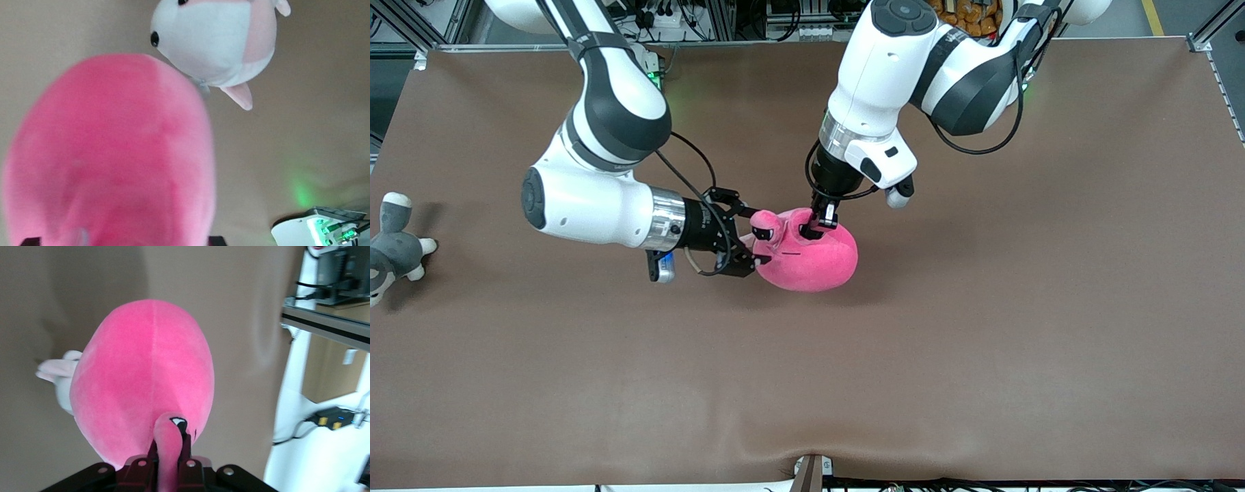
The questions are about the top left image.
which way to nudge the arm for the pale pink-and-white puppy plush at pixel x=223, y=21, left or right right
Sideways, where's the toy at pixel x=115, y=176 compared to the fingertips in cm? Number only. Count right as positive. -0.6
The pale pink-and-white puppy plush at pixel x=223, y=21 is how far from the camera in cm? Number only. 24.4
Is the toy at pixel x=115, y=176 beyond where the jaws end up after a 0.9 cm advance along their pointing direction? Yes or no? yes
